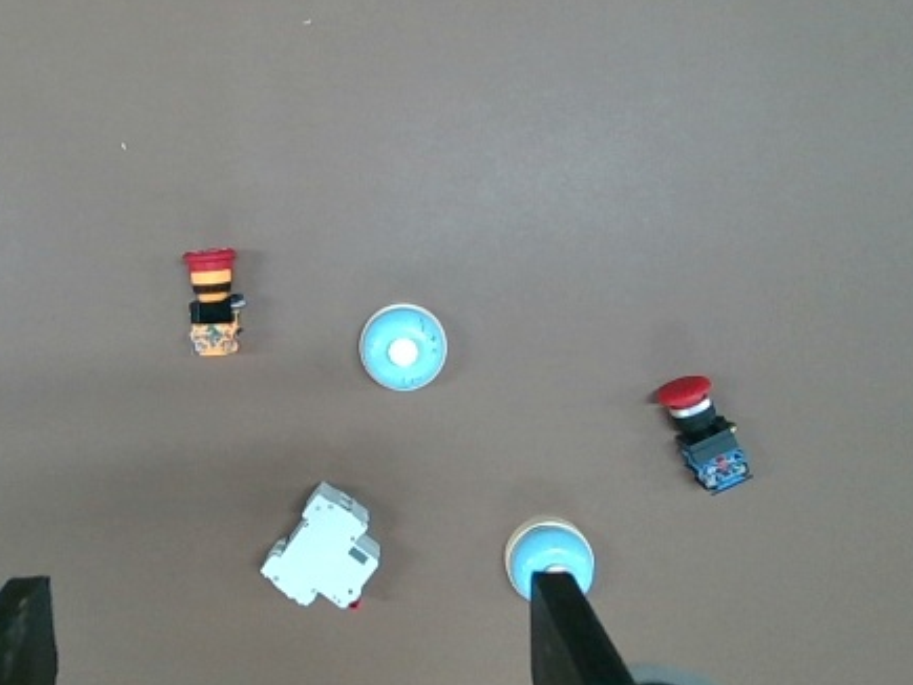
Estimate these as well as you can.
Am I, at my fingertips, closer than 85 cm to the white block-shaped breaker? True or false? True
